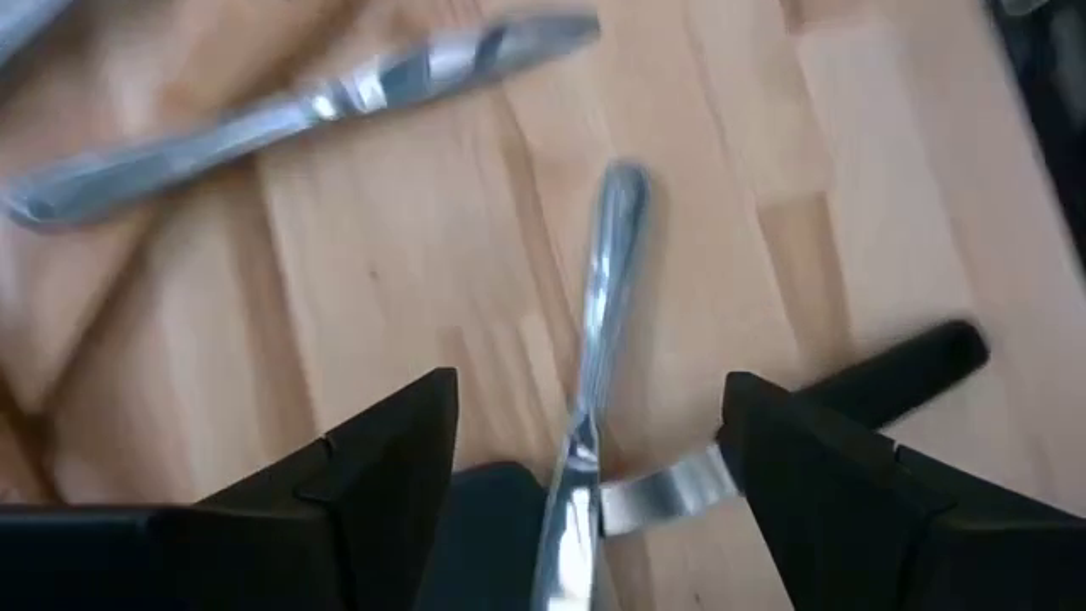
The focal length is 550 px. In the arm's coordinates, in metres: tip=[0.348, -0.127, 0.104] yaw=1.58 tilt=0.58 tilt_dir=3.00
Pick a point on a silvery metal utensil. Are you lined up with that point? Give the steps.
Silvery metal utensil: pixel (85, 187)
Spot straight below the gripper: (549, 421)
Gap right in the image ≈ -0.162 m
Gap up in the image ≈ 0.078 m
Image right, in the arm's axes = (cos(yaw), sin(yaw)) = (cos(1.58), sin(1.58)) = (-0.009, 1.000)
Image up, in the arm's axes = (-sin(yaw), cos(yaw)) = (-1.000, -0.009)
Move = gap right * image right + gap up * image up = -0.162 * (-0.009, 1.000) + 0.078 * (-1.000, -0.009) = (-0.077, -0.163) m
Goal = tip + move = (0.348, -0.127) + (-0.077, -0.163) = (0.271, -0.290) m
Distance to move = sqrt((-0.077)^2 + (-0.163)^2) = 0.180 m
Lined up (within 0.02 m)? 0.180 >= 0.02, so no
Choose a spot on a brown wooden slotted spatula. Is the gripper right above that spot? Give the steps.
Brown wooden slotted spatula: pixel (231, 39)
Spot straight below the gripper: (549, 421)
Gap right in the image ≈ -0.120 m
Gap up in the image ≈ 0.137 m
Image right, in the arm's axes = (cos(yaw), sin(yaw)) = (cos(1.58), sin(1.58)) = (-0.009, 1.000)
Image up, in the arm's axes = (-sin(yaw), cos(yaw)) = (-1.000, -0.009)
Move = gap right * image right + gap up * image up = -0.120 * (-0.009, 1.000) + 0.137 * (-1.000, -0.009) = (-0.136, -0.121) m
Goal = tip + move = (0.348, -0.127) + (-0.136, -0.121) = (0.212, -0.248) m
Distance to move = sqrt((-0.136)^2 + (-0.121)^2) = 0.182 m
Lined up (within 0.02 m)? 0.182 >= 0.02, so no
